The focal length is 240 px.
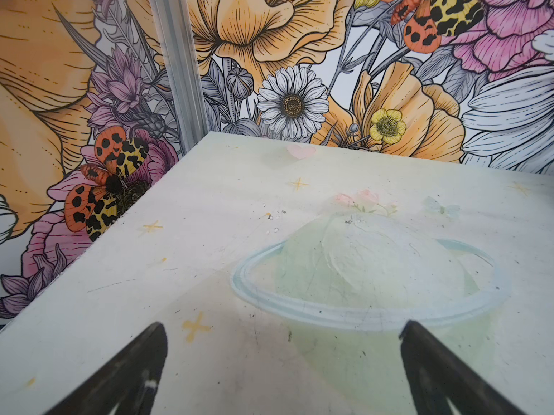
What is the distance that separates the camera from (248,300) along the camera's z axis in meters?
0.224

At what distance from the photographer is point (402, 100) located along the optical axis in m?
0.377

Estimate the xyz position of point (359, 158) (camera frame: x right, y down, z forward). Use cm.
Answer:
(14.1, -8.0, 40.7)

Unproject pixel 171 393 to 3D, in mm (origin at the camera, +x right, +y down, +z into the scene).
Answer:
(-73, 121, 174)

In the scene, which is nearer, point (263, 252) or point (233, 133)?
point (263, 252)

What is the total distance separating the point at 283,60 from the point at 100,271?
367mm

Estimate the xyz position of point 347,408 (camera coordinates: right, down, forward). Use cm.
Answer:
(4.8, 12.7, 16.6)

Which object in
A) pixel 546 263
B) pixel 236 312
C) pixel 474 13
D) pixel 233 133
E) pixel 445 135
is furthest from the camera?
pixel 233 133

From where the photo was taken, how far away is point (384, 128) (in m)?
0.409

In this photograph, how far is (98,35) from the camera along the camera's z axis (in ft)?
0.941

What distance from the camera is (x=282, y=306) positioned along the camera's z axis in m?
0.219

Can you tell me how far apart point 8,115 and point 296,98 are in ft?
1.158

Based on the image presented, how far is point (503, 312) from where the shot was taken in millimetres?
212

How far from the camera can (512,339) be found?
19.6 centimetres

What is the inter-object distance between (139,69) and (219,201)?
21.8cm

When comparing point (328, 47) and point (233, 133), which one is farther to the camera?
point (233, 133)

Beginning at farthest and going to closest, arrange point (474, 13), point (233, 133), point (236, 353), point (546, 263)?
point (233, 133)
point (474, 13)
point (546, 263)
point (236, 353)

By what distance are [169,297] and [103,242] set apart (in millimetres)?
111

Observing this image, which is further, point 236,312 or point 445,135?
point 445,135

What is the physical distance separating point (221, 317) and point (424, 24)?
16.52 inches

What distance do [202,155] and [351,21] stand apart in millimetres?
297

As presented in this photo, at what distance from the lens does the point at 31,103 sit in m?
0.237

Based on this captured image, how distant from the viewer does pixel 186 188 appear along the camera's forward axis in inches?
13.57
